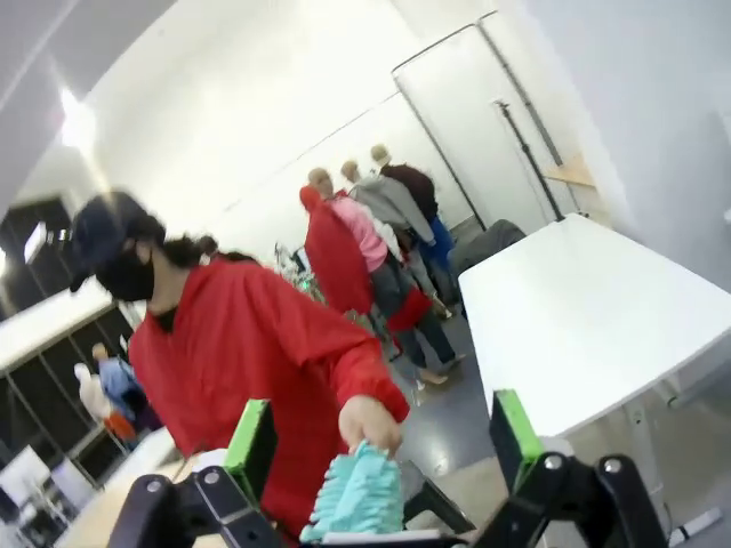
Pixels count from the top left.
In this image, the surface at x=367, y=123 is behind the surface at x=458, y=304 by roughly 1.57m.
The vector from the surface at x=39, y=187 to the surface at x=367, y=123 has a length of 5.38m.
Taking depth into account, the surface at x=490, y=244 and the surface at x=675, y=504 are 1.74m apart.
